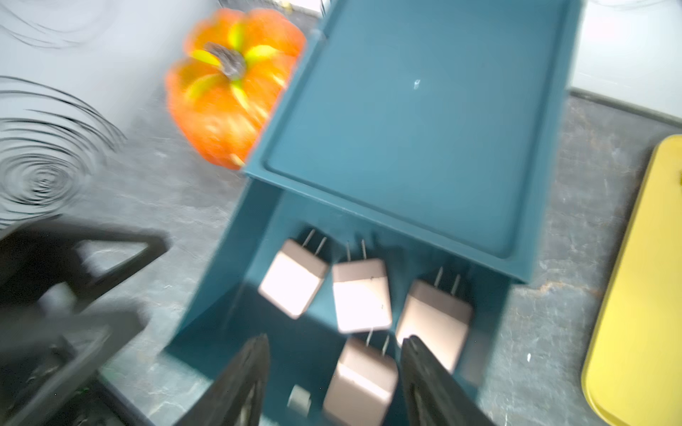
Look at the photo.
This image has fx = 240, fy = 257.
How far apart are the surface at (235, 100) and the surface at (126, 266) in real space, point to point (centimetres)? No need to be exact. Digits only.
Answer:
22
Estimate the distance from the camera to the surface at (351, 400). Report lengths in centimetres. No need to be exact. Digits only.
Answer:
16
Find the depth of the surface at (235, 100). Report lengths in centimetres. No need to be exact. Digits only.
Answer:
31
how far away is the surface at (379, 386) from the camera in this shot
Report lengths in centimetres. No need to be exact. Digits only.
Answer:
16
